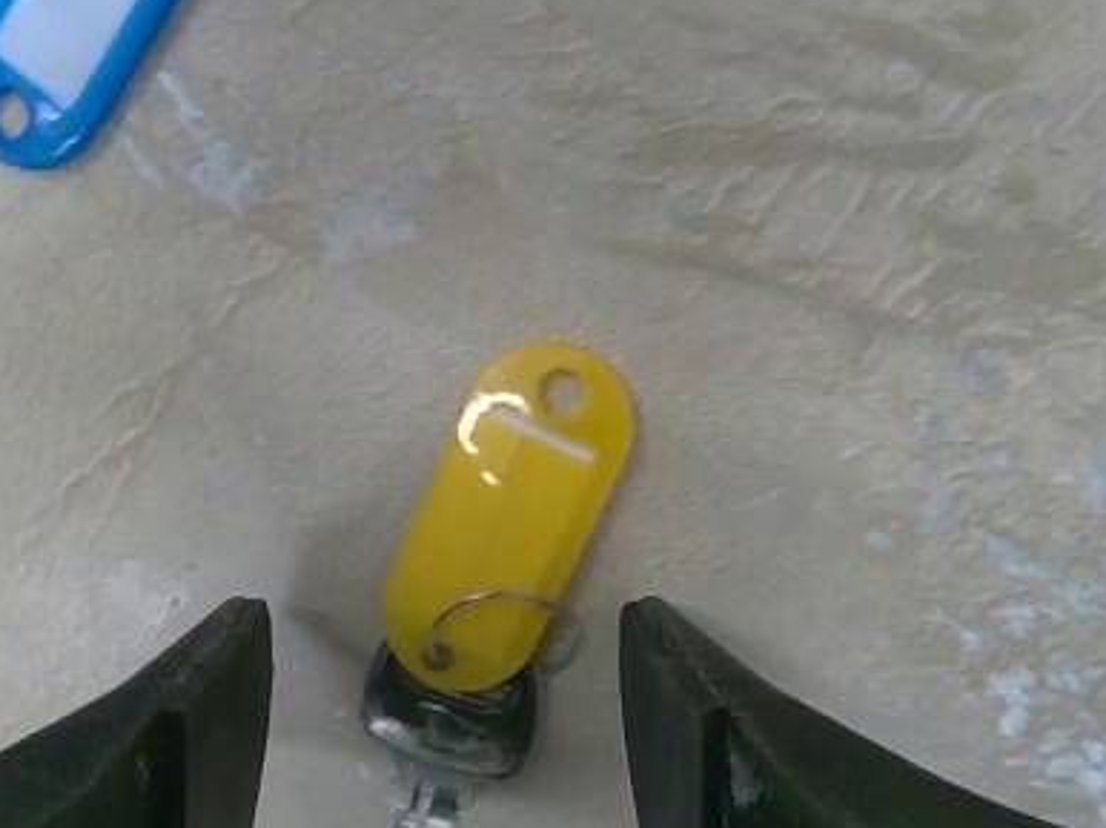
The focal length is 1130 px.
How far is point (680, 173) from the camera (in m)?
0.14
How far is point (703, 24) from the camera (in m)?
0.14
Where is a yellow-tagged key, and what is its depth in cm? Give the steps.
Location: (537, 451)
Opposite edges: (430, 682), (584, 349)
Size in pixels = sqrt((584 - 430)^2 + (682 - 349)^2) = 367 px
True size ≈ 4.9 cm
Distance from the camera = focal length * true size / size in pixels = 1130 * 4.9 / 367 = 15.1 cm
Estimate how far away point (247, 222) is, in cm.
14.9
